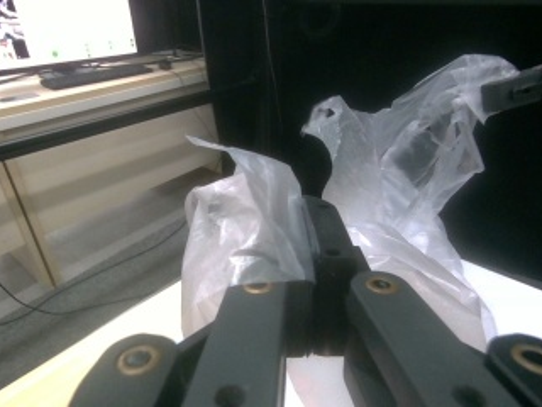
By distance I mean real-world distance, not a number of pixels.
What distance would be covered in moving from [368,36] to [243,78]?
20.08 inches

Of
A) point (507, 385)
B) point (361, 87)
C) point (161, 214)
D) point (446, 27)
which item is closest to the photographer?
point (507, 385)

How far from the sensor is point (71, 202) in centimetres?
144.6

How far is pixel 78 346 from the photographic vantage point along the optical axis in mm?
463

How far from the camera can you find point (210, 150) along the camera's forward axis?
1955 millimetres

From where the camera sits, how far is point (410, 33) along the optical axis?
4.044 feet

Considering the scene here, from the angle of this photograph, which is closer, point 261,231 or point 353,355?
point 353,355

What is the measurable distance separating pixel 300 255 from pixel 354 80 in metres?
1.456

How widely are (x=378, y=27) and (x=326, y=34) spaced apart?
0.216m

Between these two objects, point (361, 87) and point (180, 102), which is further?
point (361, 87)

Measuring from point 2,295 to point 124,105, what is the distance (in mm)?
903

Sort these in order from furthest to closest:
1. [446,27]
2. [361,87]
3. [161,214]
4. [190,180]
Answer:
[190,180]
[161,214]
[361,87]
[446,27]

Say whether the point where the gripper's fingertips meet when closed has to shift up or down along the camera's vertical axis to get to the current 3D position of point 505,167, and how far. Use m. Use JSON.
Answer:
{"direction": "up", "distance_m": 0.124}

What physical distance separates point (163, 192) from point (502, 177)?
1650 millimetres

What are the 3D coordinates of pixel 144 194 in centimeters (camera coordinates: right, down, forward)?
(-72.2, -5.3, 208.8)

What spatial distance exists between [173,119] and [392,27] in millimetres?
991

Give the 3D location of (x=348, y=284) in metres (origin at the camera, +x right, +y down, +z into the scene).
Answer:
(0.017, 0.017, 0.080)

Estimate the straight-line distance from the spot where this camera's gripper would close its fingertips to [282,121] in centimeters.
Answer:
158.8

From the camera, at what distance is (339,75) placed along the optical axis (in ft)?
4.781

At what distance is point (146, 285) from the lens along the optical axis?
152.5cm

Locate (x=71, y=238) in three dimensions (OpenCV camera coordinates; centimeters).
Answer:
(-95.5, 16.6, 173.5)

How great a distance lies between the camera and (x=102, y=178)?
1.516m

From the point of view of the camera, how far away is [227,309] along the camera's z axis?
66 millimetres

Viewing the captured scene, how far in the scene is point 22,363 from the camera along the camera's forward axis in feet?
3.926

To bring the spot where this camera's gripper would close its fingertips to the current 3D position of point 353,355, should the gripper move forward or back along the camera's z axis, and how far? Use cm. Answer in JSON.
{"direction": "back", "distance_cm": 4.2}

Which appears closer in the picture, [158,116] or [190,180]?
[158,116]

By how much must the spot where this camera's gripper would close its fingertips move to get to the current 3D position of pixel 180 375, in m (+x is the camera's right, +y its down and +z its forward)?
(-0.022, 0.020, -0.056)
